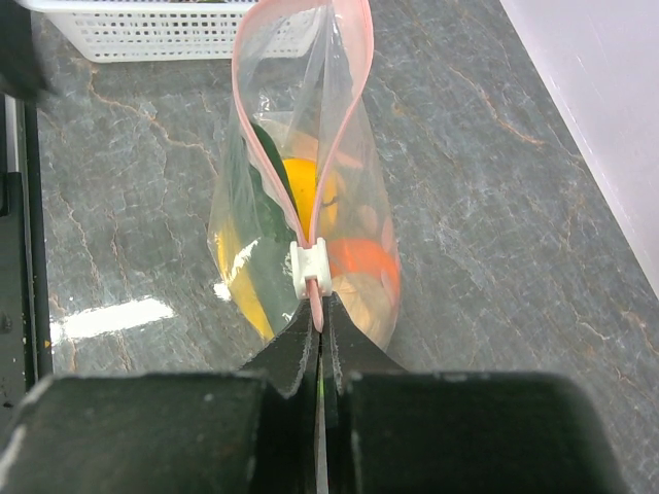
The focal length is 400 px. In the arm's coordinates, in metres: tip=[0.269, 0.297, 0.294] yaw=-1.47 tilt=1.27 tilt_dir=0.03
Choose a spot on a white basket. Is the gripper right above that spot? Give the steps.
White basket: pixel (108, 30)
Where the gripper would land: (266, 376)
Error right in the image ≈ -0.190 m
Error up in the image ≈ 0.344 m
Image right, in the arm's axes = (cos(yaw), sin(yaw)) = (cos(-1.47), sin(-1.47)) = (0.101, -0.995)
Image up, in the arm's axes = (-sin(yaw), cos(yaw)) = (0.995, 0.101)
Move = error right * image right + error up * image up = -0.190 * (0.101, -0.995) + 0.344 * (0.995, 0.101) = (0.323, 0.224) m
Target = tip + move = (0.269, 0.297) + (0.323, 0.224) = (0.592, 0.521) m
Length of the move = sqrt(0.323^2 + 0.224^2) = 0.393 m
Lined up (within 0.02 m)? 0.393 >= 0.02, so no
